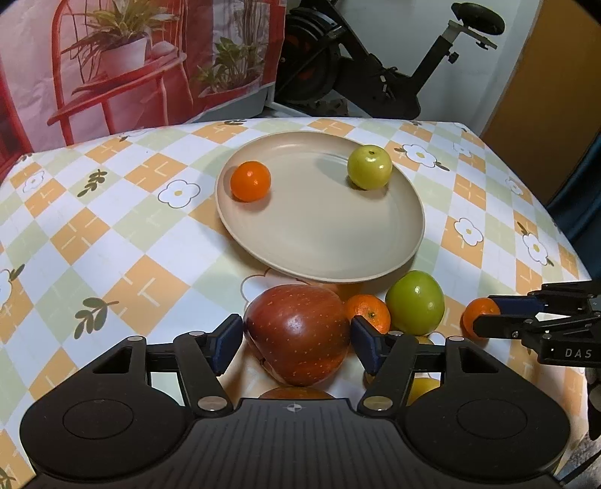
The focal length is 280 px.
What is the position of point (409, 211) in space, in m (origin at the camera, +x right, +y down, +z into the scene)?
(0.116, -0.043, 0.264)

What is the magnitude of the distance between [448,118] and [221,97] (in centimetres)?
108.5

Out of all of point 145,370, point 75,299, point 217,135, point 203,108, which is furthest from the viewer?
point 203,108

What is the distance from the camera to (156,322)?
0.187 metres

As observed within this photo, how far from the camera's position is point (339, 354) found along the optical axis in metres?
0.140

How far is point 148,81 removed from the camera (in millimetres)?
608

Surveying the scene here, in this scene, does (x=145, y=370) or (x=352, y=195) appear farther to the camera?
(x=352, y=195)

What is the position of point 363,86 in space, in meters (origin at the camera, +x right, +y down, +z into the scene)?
(0.302, -0.734, 1.047)

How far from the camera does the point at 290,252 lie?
234mm

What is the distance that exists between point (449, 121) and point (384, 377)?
4.930 feet

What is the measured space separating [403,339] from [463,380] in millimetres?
35

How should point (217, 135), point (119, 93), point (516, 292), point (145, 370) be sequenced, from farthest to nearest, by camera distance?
1. point (119, 93)
2. point (217, 135)
3. point (516, 292)
4. point (145, 370)

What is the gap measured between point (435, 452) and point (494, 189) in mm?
448

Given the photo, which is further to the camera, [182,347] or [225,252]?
[225,252]

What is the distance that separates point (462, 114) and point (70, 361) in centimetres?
158.2

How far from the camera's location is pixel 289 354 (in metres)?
0.131

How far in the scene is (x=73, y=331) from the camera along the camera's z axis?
16.8 cm

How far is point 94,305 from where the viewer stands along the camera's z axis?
0.184 meters

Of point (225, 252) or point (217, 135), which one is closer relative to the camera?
point (225, 252)

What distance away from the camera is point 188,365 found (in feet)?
0.261

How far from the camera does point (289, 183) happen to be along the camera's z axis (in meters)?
0.282

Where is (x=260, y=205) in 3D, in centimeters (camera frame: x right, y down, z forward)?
(-3.2, -4.5, 25.8)

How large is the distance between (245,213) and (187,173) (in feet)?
0.309
